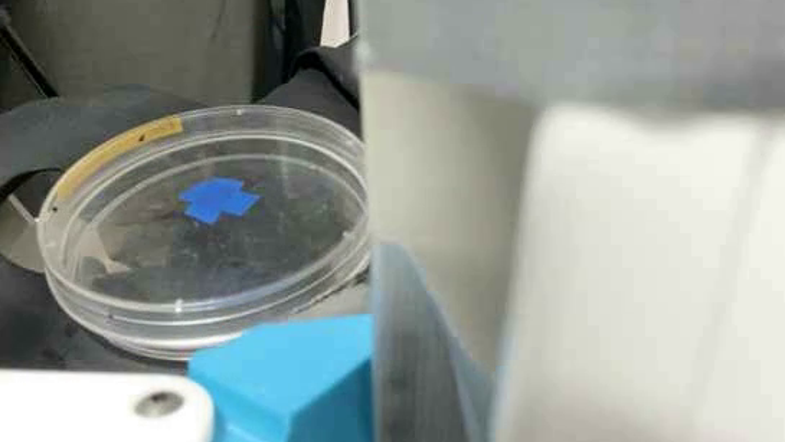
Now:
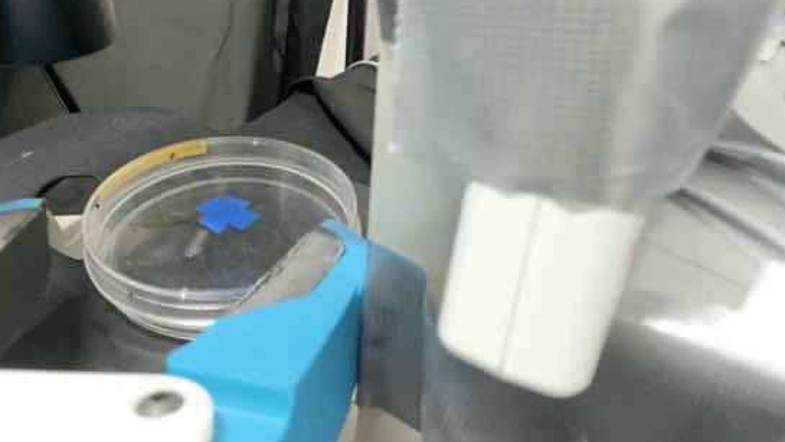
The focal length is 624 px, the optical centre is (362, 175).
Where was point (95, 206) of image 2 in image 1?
[52, 210]
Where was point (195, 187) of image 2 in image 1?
[176, 173]
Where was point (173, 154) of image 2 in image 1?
[143, 137]
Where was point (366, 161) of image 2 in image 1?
hidden
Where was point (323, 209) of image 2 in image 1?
[334, 182]
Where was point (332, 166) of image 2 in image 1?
[339, 128]
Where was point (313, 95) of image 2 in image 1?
[320, 70]
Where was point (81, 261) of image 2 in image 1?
[45, 279]
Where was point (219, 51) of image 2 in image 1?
[216, 31]
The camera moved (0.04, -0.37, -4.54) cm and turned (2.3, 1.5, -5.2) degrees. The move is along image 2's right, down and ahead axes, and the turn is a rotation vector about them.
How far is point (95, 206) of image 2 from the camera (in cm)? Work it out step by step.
Match in image 1: (52, 210)
Lens distortion: small
With the camera's turn undone = (52, 210) rotated by (-2.3, -1.5, 5.2) degrees = (28, 206)
Shift in x = 28 - 95 = -67 px
Pixels from centre = 28 - 362 = -334 px
Depth = (focal length · move right - pixels from centre · move ahead) / shift = (624 · 0.04 - (-334) · (-4.54)) / (-67) = (24.96 - 1516.36) / (-67) = -1491.4 / (-67) = 22.3 cm
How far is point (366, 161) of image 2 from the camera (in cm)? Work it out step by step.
Match in image 1: hidden, so can't triangulate
Estimated depth ≈ 72.1 cm
